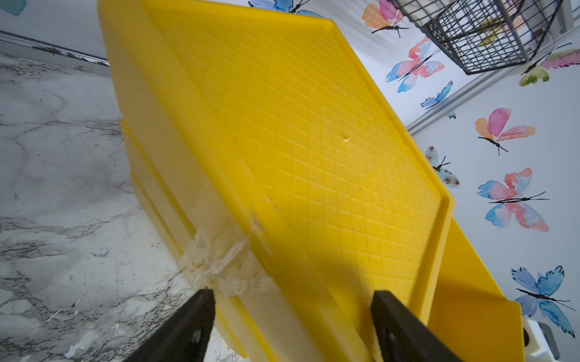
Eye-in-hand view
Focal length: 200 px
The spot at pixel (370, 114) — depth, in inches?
It's roughly 6.7 inches from the lens.
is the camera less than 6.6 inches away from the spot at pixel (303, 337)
Yes.
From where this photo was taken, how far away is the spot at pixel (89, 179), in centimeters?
Around 23.1 centimeters.
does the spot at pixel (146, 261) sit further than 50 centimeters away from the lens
No.
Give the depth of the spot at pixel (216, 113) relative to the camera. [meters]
Depth: 0.089 meters.
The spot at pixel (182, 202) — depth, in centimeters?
I'd estimate 11.7 centimeters.
